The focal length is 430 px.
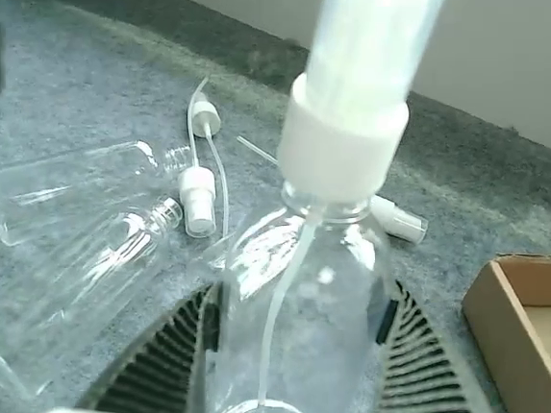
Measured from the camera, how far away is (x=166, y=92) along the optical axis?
1.213ft

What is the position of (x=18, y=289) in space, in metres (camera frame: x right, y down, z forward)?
(-0.127, 0.041, 0.222)

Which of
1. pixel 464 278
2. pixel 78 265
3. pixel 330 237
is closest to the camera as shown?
pixel 330 237

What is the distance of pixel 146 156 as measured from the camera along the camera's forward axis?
1.011 ft

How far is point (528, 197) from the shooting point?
336 mm

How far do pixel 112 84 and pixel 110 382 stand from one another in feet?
1.101

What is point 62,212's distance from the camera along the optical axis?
0.261m

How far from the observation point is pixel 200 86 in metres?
0.385

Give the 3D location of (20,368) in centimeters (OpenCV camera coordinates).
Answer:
(-11.1, 7.1, 19.4)

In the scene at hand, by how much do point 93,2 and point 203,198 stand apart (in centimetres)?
33.8

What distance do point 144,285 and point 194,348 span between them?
0.486ft

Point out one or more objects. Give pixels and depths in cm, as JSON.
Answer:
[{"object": "bottle", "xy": [302, 303], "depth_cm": 9.0}]

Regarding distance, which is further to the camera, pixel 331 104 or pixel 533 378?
pixel 533 378

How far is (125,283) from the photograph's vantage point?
0.232 meters

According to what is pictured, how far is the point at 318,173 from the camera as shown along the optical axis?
0.078 metres

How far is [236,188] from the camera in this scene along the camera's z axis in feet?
0.976

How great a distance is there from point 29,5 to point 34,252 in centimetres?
33.0

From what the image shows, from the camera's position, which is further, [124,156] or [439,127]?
[439,127]
